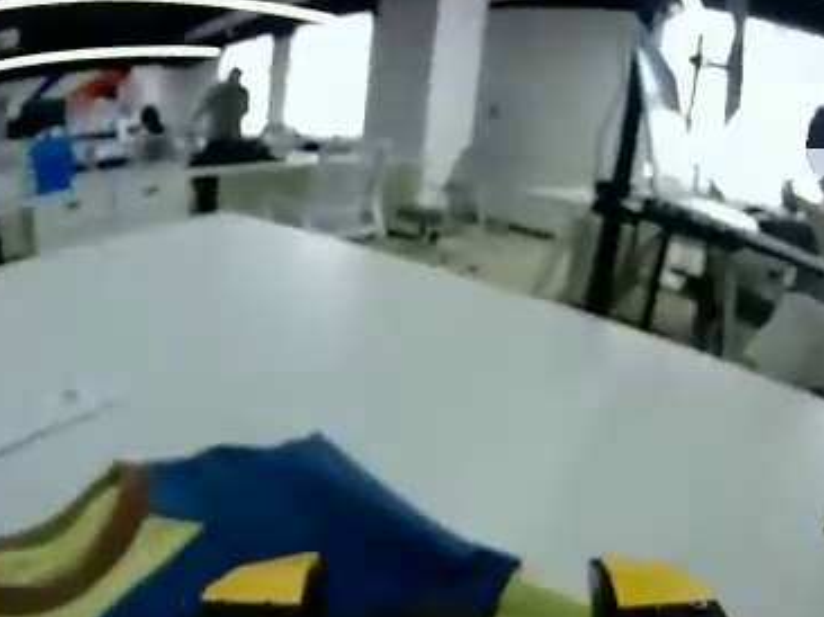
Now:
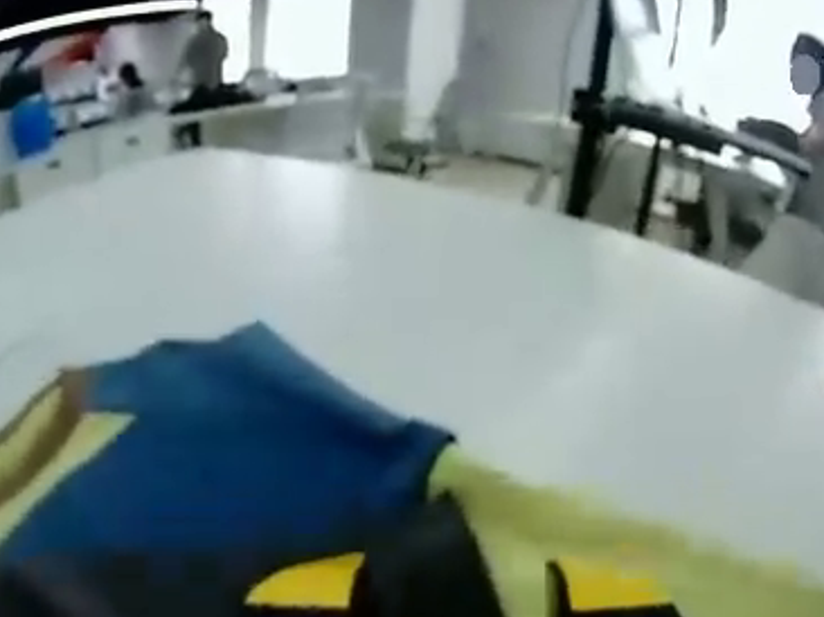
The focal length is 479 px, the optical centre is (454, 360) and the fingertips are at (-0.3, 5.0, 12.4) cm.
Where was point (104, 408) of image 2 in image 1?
[167, 513]
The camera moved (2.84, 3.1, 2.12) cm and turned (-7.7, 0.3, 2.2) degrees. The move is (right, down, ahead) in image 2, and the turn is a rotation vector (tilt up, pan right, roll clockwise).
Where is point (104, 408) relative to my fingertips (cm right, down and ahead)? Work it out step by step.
Same point in image 1: (167, 513)
Lens distortion: too large to triangulate
Estimated depth ≈ 19.1 cm
Right of the camera ≈ -17.4 cm
Down from the camera ≈ 2.4 cm
From the fingertips = (right, down, depth) - fingertips = (-17.4, 2.4, 19.1) - (-0.3, 5.0, 12.4) = (-17.1, -2.6, 6.7) cm
Between the fingers? no
